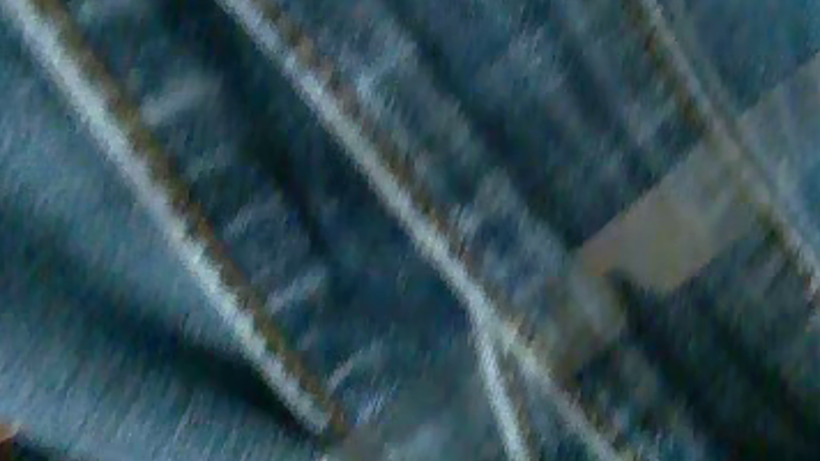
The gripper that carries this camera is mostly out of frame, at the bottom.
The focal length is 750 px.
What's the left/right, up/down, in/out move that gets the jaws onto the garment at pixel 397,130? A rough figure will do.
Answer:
1 cm to the left, 4 cm up and 0 cm forward
